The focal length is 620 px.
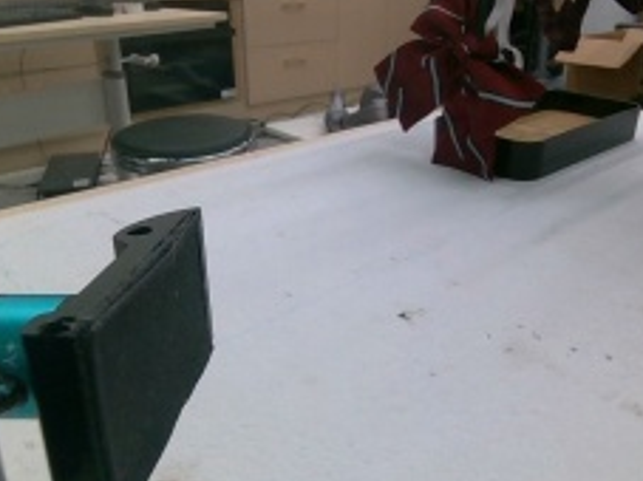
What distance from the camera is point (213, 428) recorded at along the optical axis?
0.220m

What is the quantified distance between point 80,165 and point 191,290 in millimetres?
2367

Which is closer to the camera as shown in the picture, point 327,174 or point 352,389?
point 352,389

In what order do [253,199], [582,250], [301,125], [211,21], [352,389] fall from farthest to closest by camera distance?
[301,125], [211,21], [253,199], [582,250], [352,389]

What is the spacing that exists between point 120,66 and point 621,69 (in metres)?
1.690

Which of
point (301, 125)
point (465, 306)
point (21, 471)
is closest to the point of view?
point (21, 471)

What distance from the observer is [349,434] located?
21.5cm

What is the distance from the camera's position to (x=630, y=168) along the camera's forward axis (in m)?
0.464

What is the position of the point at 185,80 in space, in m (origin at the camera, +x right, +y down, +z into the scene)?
(-0.603, -0.719, 2.790)

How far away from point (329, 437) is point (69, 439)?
0.501ft

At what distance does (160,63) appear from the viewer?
105.98 inches

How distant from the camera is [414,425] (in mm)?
217

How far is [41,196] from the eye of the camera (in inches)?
81.46

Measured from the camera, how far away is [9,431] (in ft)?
0.728

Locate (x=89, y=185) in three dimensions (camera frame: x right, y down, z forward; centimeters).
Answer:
(-76.6, -18.6, 210.8)

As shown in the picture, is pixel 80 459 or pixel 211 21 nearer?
pixel 80 459

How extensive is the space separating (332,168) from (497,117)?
12.9cm

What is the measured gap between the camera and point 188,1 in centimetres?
262.8

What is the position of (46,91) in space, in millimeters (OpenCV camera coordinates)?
(-795, -435, 1843)

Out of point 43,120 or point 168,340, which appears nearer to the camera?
point 168,340

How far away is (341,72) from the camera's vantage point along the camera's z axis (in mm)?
3222

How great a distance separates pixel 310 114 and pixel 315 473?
300.1 cm

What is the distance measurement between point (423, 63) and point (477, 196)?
0.357 ft
